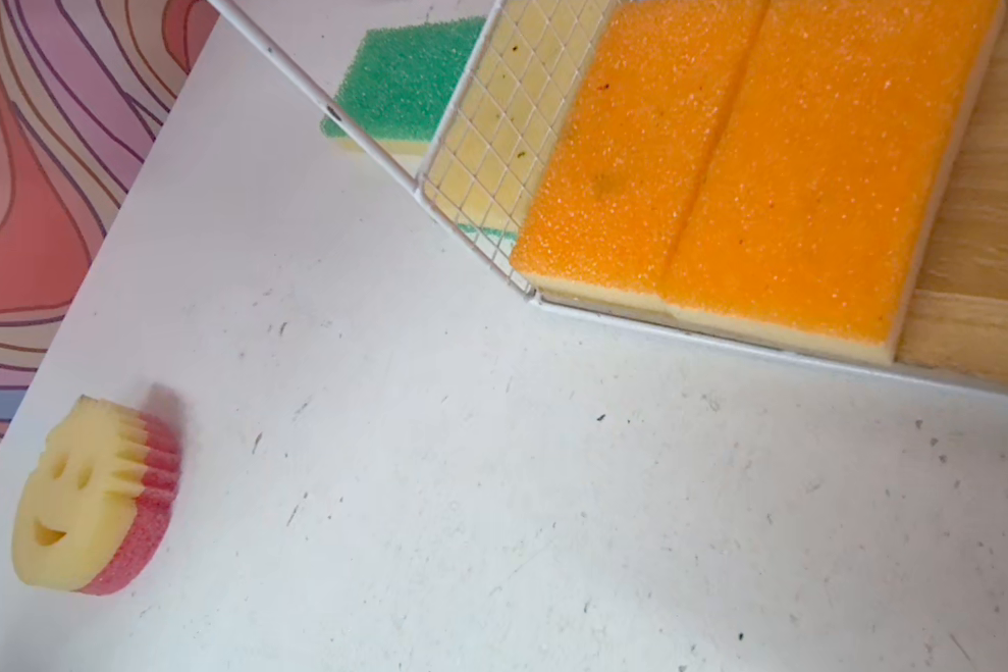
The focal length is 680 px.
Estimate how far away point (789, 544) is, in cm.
20.9
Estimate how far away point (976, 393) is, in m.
0.195
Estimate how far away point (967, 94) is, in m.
0.203
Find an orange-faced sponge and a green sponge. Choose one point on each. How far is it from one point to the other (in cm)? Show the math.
Orange-faced sponge: pixel (799, 249), depth ≈ 20.6 cm
Green sponge: pixel (405, 70), depth ≈ 38.0 cm
Gap in the image plane ≈ 19.4 cm
Depth gap = 38.0 − 20.6 = 17.4 cm
Distance = √(gap in the image plane² + depth gap²) = √(19.4² + 17.4²) = 26.1 cm
